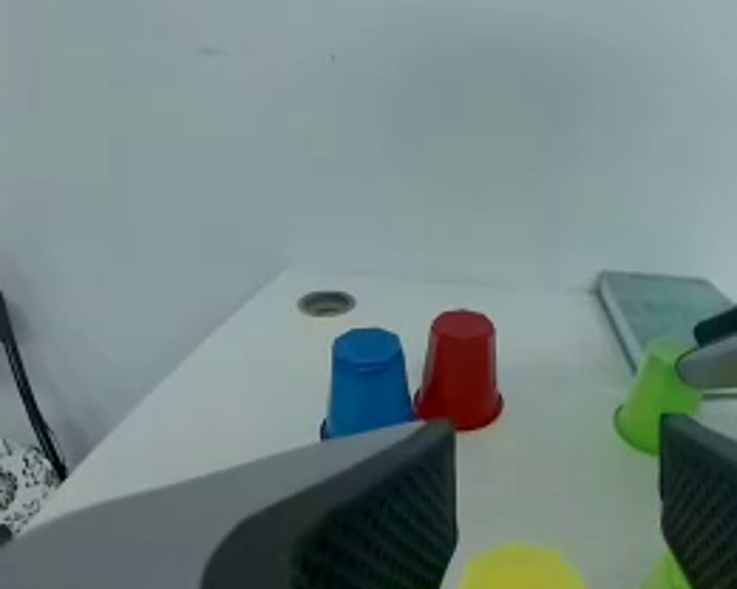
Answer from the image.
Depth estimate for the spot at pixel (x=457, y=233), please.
Approx. 56.3 cm.
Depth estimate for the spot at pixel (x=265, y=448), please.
Approx. 33.3 cm.
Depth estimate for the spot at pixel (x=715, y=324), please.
Approx. 25.5 cm.
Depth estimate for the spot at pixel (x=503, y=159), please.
Approx. 50.7 cm.
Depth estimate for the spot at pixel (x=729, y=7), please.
Approx. 33.3 cm.
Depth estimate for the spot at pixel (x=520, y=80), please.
Approx. 46.2 cm.
